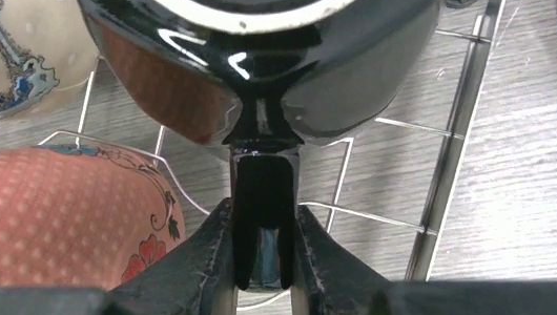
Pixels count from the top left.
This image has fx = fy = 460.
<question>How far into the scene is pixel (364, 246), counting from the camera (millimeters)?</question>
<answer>Roughly 230 mm.</answer>
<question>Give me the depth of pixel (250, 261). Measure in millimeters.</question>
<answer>Roughly 122 mm.</answer>
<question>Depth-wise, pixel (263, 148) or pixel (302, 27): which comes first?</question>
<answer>Pixel (302, 27).</answer>
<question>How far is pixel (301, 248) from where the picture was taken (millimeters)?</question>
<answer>Roughly 108 mm.</answer>
